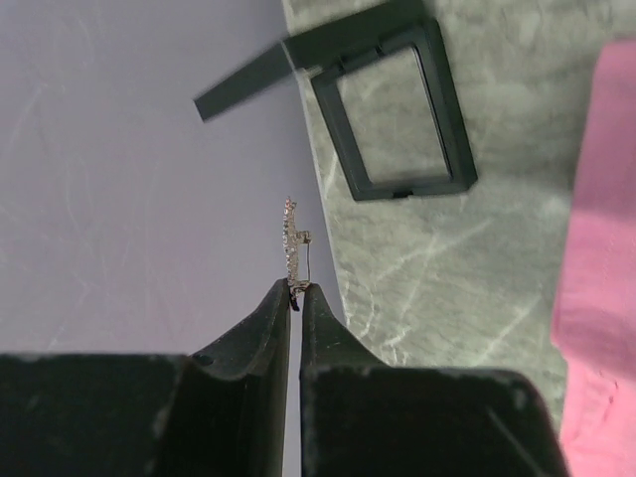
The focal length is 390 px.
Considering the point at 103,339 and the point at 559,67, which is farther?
the point at 103,339

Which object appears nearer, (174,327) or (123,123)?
(123,123)

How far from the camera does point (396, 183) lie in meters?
0.20

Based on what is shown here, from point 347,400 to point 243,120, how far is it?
8.92 inches

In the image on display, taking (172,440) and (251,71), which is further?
(251,71)

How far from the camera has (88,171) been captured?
0.19m

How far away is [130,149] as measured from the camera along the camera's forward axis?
0.20m

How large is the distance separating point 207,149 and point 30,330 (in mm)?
129

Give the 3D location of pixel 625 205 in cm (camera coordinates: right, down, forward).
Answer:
(10.3, -1.2, 12.8)

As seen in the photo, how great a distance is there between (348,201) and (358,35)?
11.6 cm

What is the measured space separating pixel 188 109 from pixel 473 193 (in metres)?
0.15

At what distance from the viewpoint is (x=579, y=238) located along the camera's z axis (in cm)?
14.3

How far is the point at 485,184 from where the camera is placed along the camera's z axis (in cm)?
16.4

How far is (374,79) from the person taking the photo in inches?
6.99

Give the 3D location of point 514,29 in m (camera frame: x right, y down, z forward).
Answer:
(0.067, -0.071, 0.129)

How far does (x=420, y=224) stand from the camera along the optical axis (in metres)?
0.20

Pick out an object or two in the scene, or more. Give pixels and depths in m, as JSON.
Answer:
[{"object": "brooch", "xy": [292, 243], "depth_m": 0.136}]

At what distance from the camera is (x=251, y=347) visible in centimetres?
8.1
